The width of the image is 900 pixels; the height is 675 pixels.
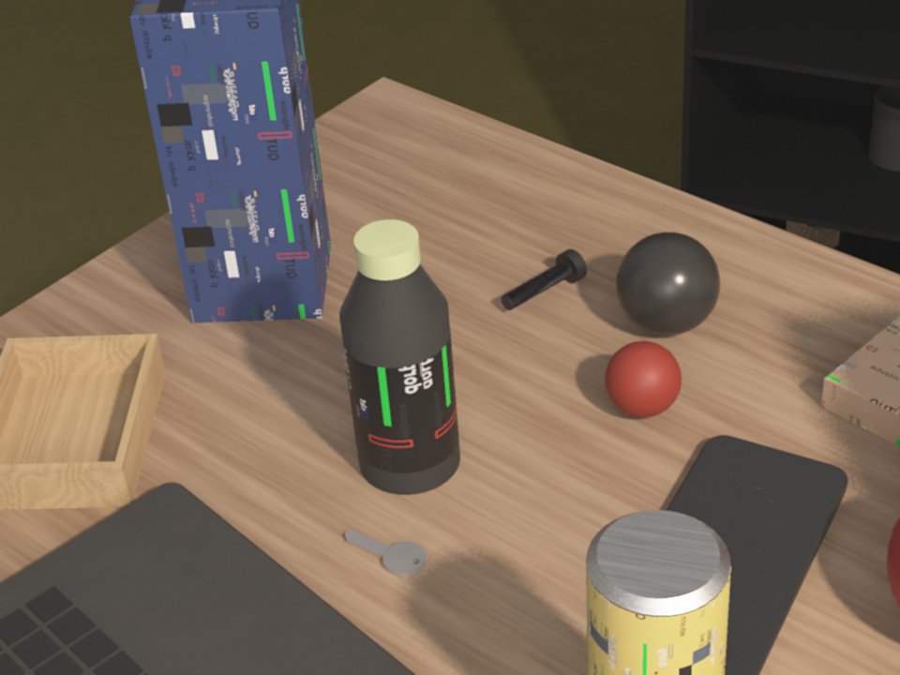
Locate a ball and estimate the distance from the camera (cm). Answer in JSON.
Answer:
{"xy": [643, 379], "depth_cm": 84.6}

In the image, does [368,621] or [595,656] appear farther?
[368,621]

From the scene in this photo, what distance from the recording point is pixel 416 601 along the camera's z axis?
2.567ft

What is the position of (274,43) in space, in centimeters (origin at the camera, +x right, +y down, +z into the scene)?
(-8.9, -14.9, 84.5)

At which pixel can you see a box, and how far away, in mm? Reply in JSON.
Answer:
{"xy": [237, 155], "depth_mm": 888}

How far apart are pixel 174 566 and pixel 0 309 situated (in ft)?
5.274

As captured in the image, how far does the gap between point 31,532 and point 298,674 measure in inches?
7.08

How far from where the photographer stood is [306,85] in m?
0.924

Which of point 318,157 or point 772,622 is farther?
point 318,157

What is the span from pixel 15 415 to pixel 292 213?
18.5 centimetres

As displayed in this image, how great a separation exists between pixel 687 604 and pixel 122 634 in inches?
11.41

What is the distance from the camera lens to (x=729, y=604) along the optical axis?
758 millimetres

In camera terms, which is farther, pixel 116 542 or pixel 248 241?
pixel 248 241

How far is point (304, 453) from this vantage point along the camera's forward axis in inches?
34.17

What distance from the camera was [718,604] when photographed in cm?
60.6

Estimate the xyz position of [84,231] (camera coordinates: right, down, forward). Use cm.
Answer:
(-53.7, -15.6, 245.5)

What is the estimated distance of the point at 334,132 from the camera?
43.85 inches

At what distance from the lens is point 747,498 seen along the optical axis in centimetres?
81.0

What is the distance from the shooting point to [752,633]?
744 mm
